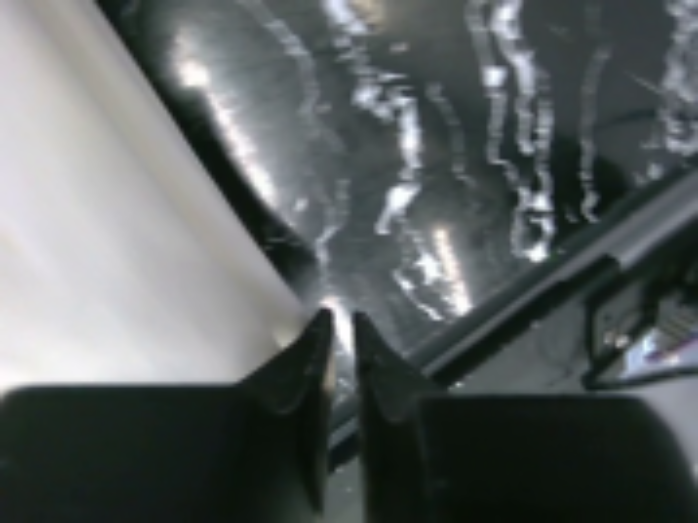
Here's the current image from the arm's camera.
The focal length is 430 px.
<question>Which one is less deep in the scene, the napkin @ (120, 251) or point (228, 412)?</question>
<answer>Point (228, 412)</answer>
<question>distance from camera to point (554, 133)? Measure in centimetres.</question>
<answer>Approx. 18.4 centimetres</answer>
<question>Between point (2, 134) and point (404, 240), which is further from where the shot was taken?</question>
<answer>Point (404, 240)</answer>
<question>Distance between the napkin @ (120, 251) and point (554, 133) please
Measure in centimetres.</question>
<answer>Approx. 17.6 centimetres</answer>
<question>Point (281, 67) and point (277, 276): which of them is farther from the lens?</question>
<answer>Point (277, 276)</answer>
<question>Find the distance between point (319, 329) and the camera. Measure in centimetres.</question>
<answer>Approx. 12.1 centimetres</answer>
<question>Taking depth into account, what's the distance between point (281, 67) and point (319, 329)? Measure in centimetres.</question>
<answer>Approx. 7.7 centimetres</answer>
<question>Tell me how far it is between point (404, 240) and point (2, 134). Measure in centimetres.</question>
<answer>Approx. 13.0 centimetres</answer>
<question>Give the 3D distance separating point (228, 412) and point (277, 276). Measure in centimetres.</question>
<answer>Approx. 12.2 centimetres</answer>
